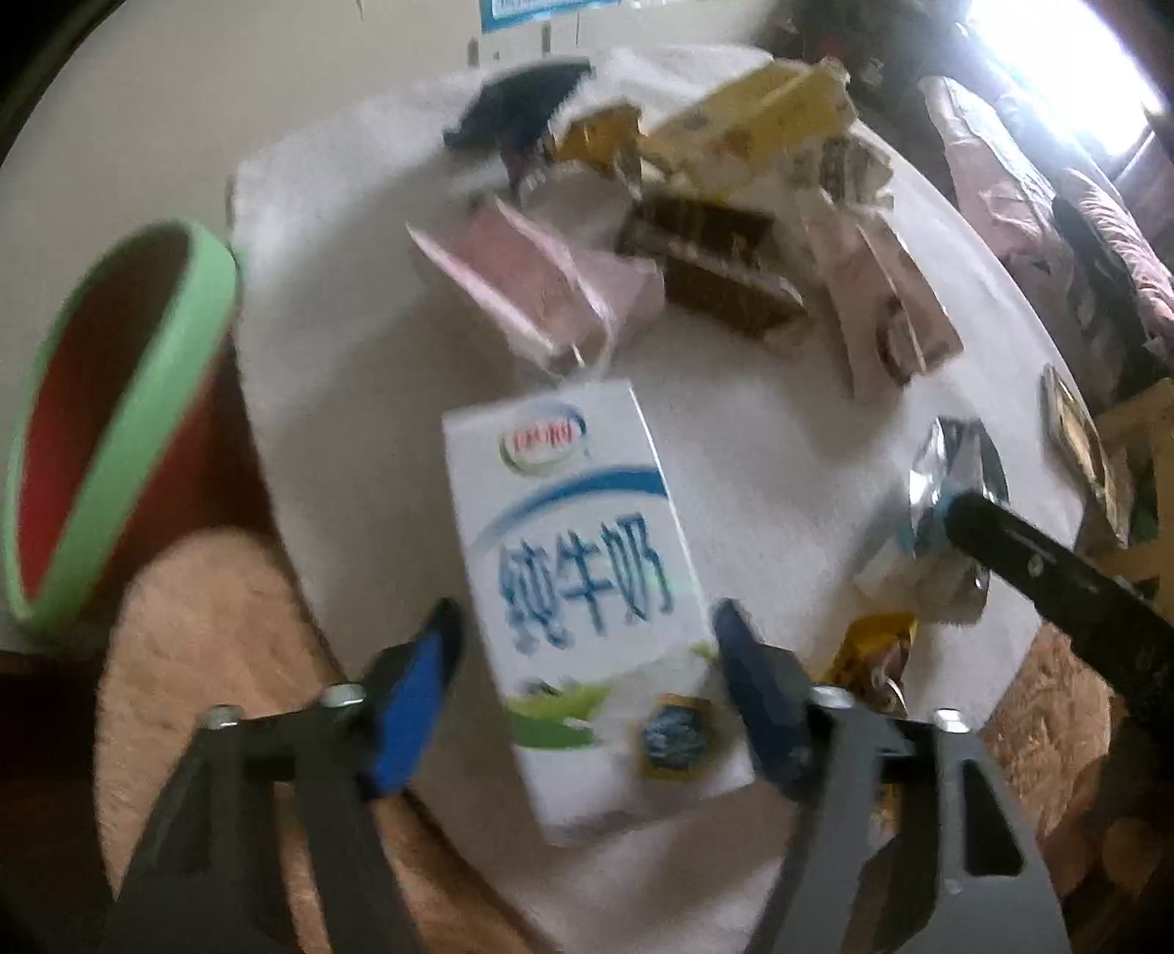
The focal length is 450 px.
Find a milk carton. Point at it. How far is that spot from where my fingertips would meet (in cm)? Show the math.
Where the fingertips would meet: pixel (586, 612), depth ≈ 13.1 cm
Milk carton: pixel (593, 621), depth ≈ 8.9 cm
Ahead = object depth - fingertip depth = 8.9 - 13.1 = -4.2 cm
Right of the fingertips ≈ 0.2 cm
Down from the fingertips ≈ -0.9 cm
Distance = sqrt(ahead^2 + right^2 + down^2) = sqrt((-4.2)^2 + 0.2^2 + (-0.9)^2) = 4.3 cm
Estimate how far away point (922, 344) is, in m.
0.148
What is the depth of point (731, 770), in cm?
8.3
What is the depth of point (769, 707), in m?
0.073
